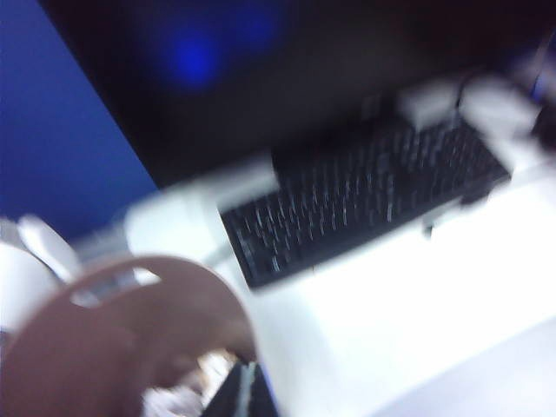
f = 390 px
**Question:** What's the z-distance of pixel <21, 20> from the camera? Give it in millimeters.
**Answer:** About 432 mm.

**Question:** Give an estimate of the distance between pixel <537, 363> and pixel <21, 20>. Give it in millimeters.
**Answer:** About 752 mm.

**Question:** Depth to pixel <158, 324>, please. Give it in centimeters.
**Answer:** About 40.3 cm.

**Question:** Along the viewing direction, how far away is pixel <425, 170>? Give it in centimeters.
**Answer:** About 62.5 cm.

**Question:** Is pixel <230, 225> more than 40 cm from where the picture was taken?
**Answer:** Yes.

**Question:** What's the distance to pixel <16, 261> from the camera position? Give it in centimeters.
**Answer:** About 42.9 cm.

